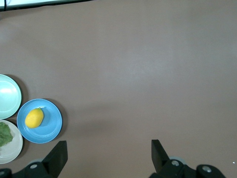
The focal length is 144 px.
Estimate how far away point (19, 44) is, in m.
0.630
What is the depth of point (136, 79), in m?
0.637
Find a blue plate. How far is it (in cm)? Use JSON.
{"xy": [51, 124], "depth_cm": 63.5}
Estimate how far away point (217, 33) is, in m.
0.625
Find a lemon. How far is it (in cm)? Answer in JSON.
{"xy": [34, 118], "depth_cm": 58.9}
